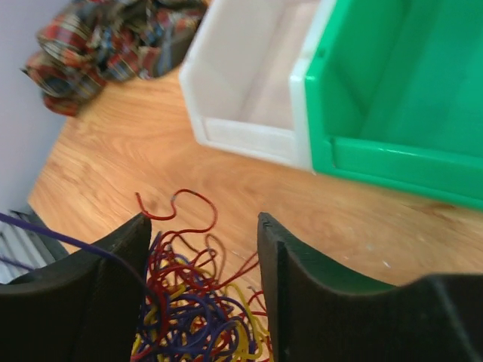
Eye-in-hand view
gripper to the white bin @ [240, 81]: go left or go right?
right
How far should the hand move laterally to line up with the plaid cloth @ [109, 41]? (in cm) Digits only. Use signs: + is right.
-15.2
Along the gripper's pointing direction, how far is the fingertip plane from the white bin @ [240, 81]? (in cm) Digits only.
19.0
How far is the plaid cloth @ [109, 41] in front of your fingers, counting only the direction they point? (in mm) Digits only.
370
